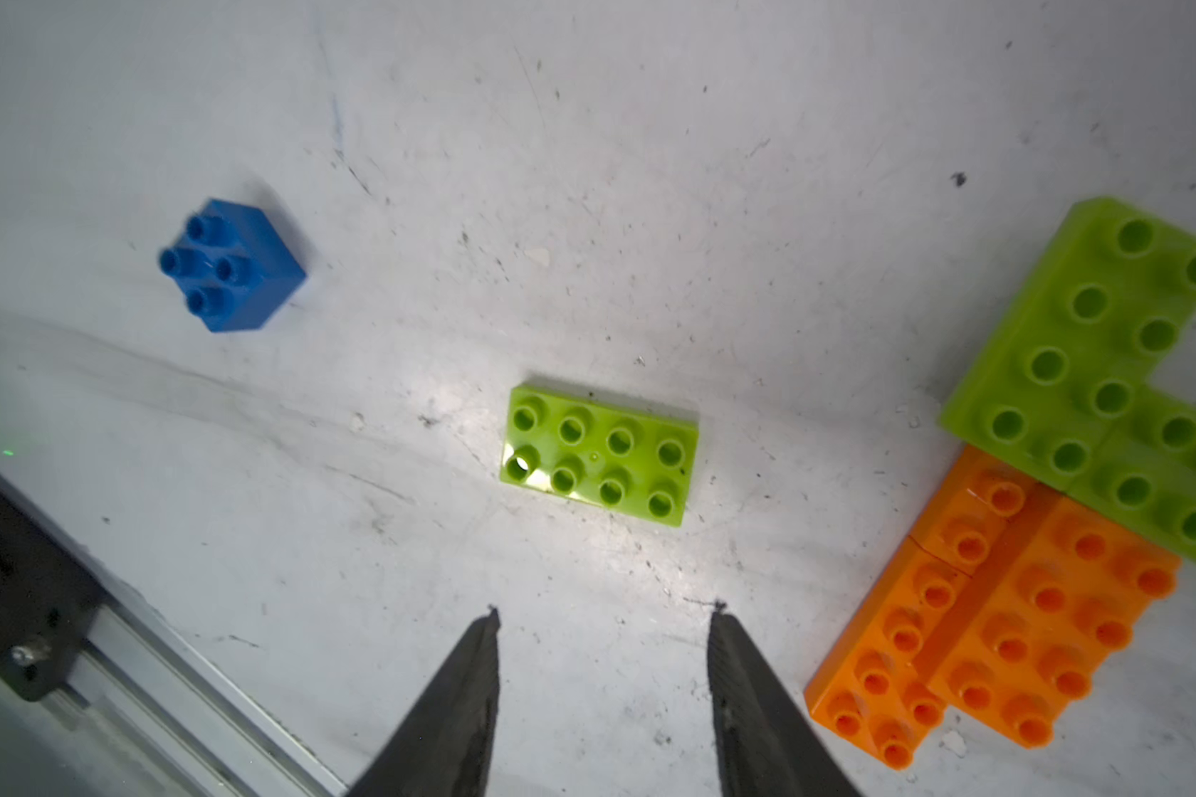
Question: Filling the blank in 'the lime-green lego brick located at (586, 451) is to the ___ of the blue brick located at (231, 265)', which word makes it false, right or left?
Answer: left

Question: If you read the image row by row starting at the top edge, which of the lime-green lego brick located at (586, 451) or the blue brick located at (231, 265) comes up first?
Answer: the blue brick

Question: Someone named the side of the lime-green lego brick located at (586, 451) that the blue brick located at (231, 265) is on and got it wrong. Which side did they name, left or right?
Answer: right

